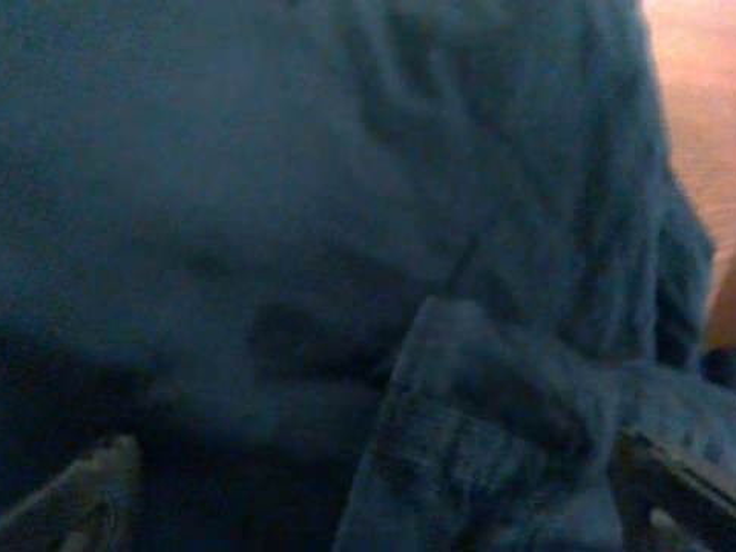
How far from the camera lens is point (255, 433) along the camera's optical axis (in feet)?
0.38

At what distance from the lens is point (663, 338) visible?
195 mm

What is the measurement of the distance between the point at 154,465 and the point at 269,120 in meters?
0.10

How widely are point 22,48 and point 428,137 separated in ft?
0.38

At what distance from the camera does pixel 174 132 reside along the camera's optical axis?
13.4 cm

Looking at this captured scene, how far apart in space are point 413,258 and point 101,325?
0.09 meters

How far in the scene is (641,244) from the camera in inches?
7.72

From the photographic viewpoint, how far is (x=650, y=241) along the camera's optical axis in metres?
0.20

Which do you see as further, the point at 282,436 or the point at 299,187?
the point at 299,187

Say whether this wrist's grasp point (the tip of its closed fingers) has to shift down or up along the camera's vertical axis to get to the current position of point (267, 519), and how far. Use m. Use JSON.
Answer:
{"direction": "down", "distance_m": 0.022}

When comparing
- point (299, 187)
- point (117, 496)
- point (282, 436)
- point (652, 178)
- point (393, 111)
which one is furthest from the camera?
point (652, 178)

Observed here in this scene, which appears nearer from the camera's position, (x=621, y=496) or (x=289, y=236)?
(x=621, y=496)

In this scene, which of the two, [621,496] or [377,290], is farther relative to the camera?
[377,290]

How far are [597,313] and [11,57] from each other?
192 millimetres

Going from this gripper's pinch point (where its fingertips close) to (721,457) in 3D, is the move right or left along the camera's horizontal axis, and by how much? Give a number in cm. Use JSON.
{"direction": "right", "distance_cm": 10.8}

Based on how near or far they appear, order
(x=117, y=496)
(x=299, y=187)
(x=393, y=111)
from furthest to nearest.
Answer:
(x=393, y=111), (x=299, y=187), (x=117, y=496)

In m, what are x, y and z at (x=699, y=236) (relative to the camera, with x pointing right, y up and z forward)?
(0.150, 0.018, 0.220)

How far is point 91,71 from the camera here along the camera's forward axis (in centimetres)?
12.9

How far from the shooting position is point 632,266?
0.19 m

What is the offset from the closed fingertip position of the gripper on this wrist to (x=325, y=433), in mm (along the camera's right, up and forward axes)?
(-12, -5, 29)

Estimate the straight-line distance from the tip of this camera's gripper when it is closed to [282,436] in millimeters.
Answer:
33

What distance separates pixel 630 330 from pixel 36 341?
0.607 feet

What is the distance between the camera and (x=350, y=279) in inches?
5.63

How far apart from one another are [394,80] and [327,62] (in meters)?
0.03

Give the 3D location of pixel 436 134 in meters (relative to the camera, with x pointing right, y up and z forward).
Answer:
(0.024, 0.050, 0.175)

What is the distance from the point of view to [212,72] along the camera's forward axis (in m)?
0.14

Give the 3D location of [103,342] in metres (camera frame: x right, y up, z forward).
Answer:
(-0.059, -0.015, 0.112)
